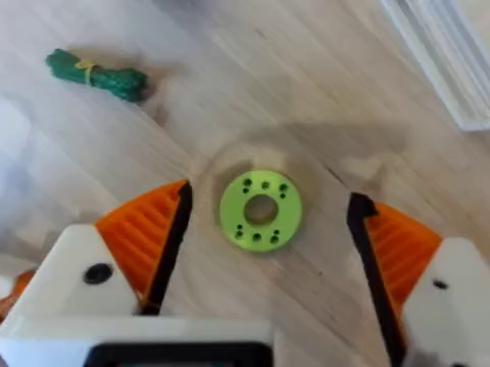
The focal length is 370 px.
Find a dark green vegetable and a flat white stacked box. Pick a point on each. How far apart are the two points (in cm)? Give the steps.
Dark green vegetable: at (96, 74), depth ≈ 38.4 cm
Flat white stacked box: at (455, 61), depth ≈ 39.0 cm
Offset across the image ≈ 37.3 cm
Depth offset = 39.0 - 38.4 = 0.6 cm
Straight-line distance = √(offset across the image² + depth offset²) = √(37.3² + 0.6²) = 37.3 cm
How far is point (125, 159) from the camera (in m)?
0.413
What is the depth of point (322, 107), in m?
0.411
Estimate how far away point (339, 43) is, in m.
0.407
